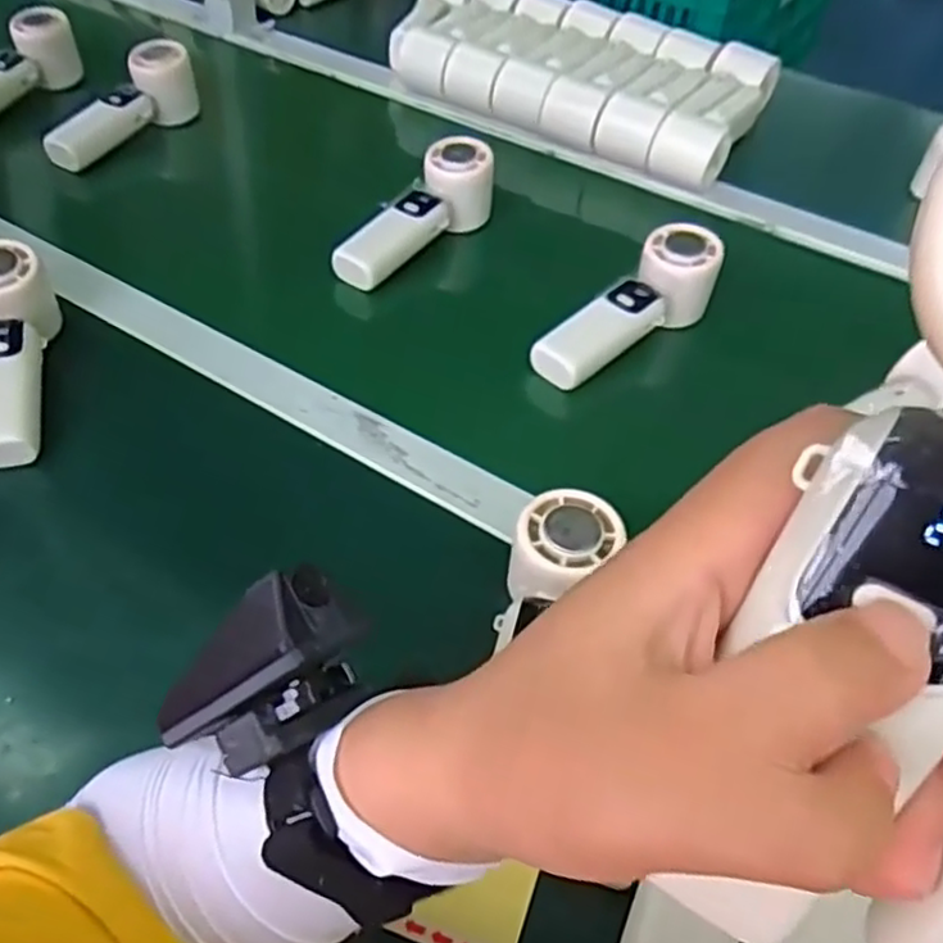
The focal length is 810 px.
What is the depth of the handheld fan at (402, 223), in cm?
65.3
